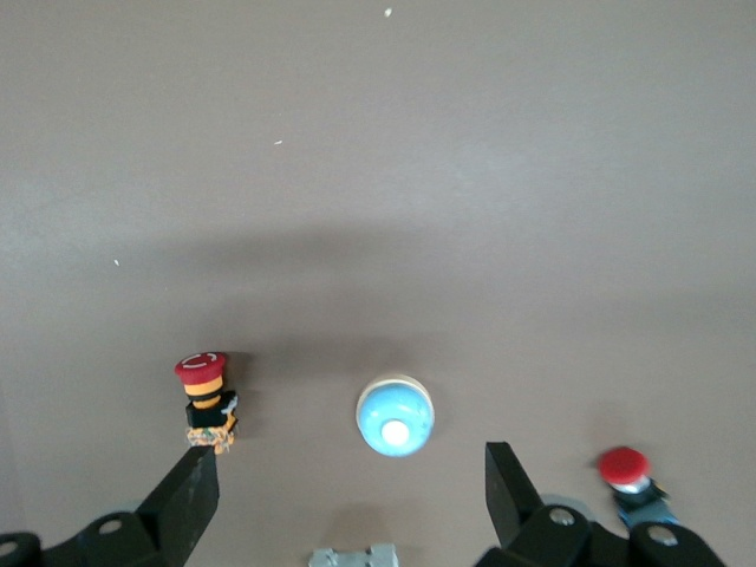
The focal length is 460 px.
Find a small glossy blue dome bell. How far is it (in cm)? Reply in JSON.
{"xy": [395, 408], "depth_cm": 35.6}
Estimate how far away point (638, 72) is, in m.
0.345
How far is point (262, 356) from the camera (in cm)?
38.6
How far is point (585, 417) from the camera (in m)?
0.389
